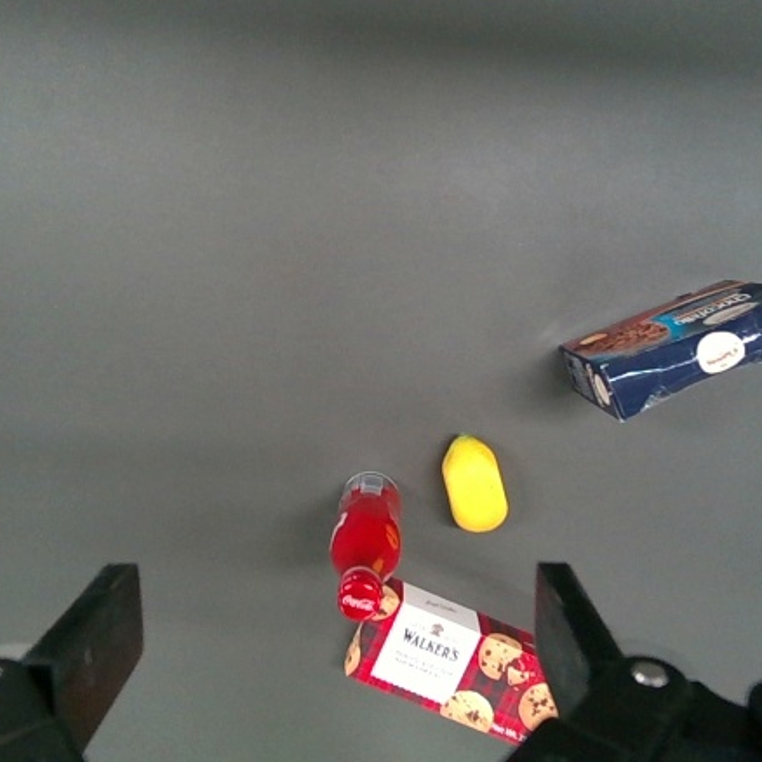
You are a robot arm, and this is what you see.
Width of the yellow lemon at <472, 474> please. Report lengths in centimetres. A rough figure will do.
4 cm

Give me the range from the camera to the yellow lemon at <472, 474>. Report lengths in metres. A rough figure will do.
0.55 m

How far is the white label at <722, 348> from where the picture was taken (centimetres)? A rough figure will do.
46 cm

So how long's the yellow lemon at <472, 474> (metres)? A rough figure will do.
0.08 m

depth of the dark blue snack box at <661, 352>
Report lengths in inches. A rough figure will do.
18 in

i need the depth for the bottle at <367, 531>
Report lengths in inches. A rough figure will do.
19 in

